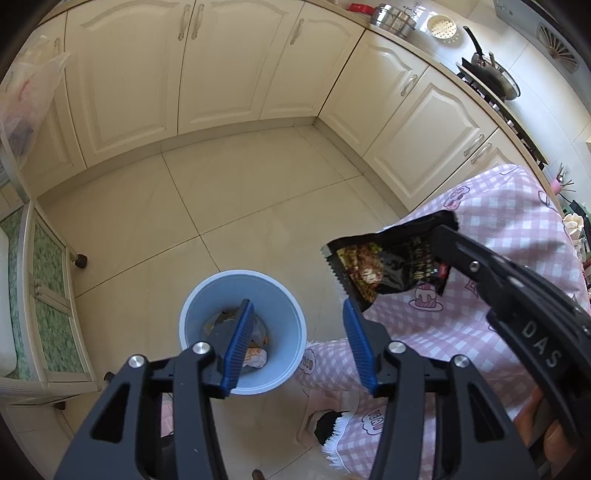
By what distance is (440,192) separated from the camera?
0.91 meters

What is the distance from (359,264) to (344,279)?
0.048ft

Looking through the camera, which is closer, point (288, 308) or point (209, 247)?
point (288, 308)

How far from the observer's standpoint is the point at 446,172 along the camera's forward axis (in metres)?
0.85

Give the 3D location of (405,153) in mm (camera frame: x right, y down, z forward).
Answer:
(533, -468, 974)

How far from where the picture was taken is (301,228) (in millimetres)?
898

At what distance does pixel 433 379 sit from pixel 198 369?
0.08 meters

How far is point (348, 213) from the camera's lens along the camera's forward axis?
103.3cm

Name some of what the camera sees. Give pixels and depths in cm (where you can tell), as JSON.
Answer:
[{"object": "pink checked cloth", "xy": [518, 228]}, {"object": "light blue trash bin", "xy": [284, 317], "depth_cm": 48.8}, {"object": "low green-fronted cupboard", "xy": [48, 295]}, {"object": "black snack wrapper", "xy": [387, 266], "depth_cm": 14.0}]

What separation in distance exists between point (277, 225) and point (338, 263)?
2.379ft

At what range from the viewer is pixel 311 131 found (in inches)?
50.41

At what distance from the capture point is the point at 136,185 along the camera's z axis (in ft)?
2.35

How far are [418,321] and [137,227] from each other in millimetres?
839

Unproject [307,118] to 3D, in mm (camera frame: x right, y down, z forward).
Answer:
(57, -787, 1232)

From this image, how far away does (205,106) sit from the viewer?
764 millimetres

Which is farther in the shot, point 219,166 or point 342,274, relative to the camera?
point 219,166

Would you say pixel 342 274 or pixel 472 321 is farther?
pixel 472 321

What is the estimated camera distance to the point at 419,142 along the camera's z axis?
888 mm
